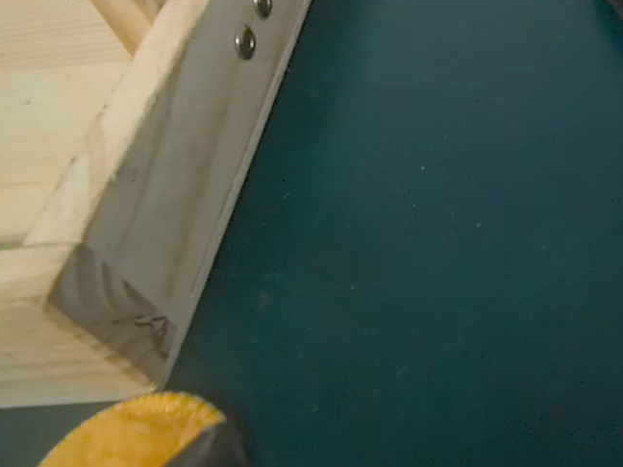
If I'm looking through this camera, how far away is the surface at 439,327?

I'd estimate 0.199 meters.

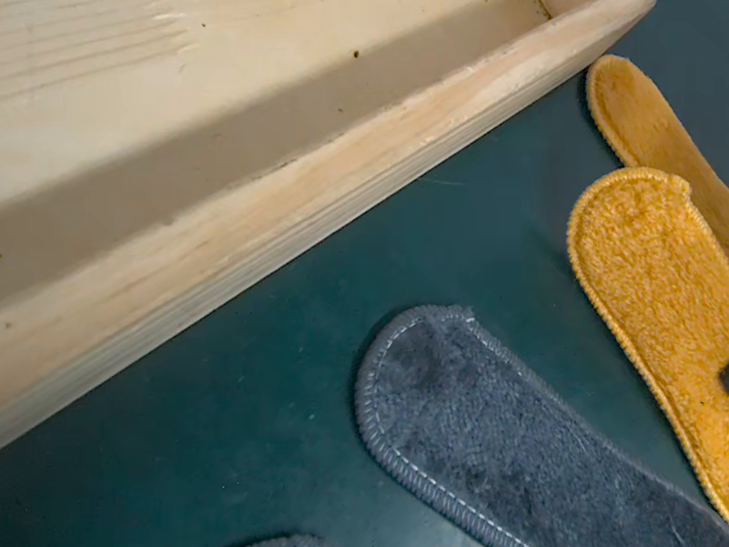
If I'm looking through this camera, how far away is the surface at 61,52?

I'd estimate 0.214 meters.

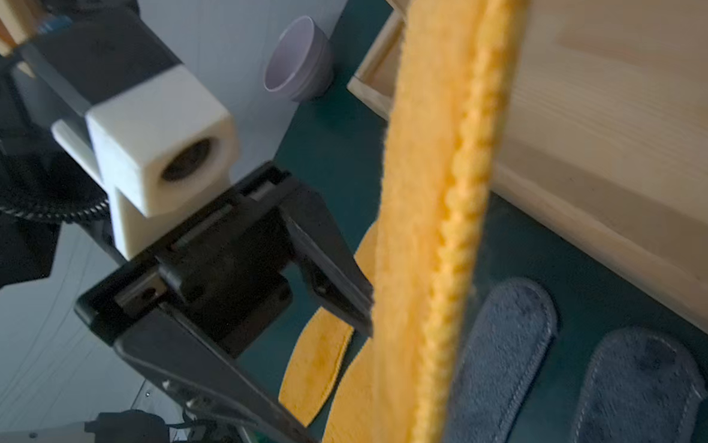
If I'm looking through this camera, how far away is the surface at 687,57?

I'd estimate 0.264 meters.

